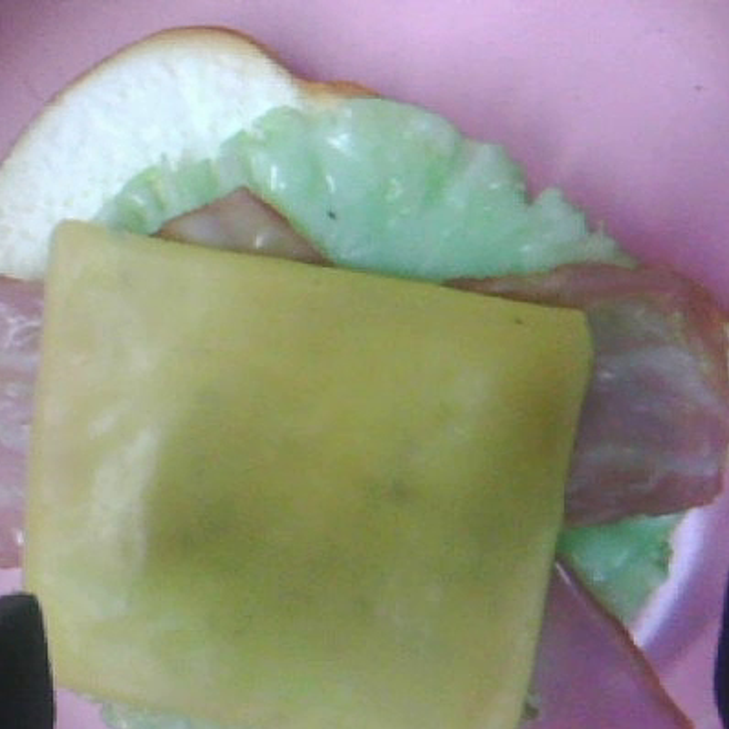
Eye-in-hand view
What's the actual width across the yellow cheese slice at column 299, row 466 (metres)?
0.081 metres
